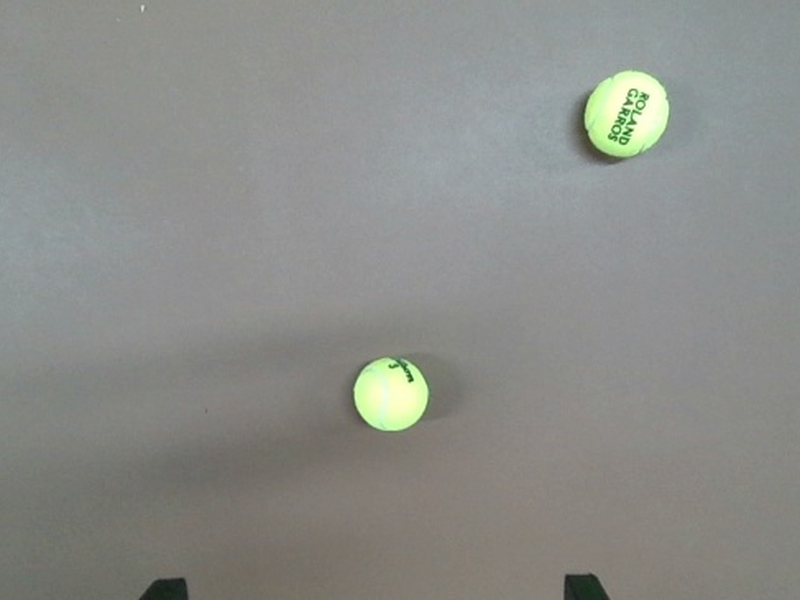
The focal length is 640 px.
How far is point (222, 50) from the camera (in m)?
0.56
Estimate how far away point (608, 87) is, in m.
0.52
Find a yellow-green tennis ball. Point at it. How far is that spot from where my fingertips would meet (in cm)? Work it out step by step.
Where the fingertips would meet: pixel (377, 586), depth: about 16.4 cm
Yellow-green tennis ball: pixel (625, 114), depth: about 51.1 cm
Forward = object depth - fingertip depth = 51.1 - 16.4 = 34.7 cm
Right of the fingertips: about 17.7 cm
Down from the fingertips: about -25.4 cm
Distance = sqrt(forward^2 + right^2 + down^2) = sqrt(34.7^2 + 17.7^2 + (-25.4)^2) = 46.5 cm
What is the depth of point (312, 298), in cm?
61.0
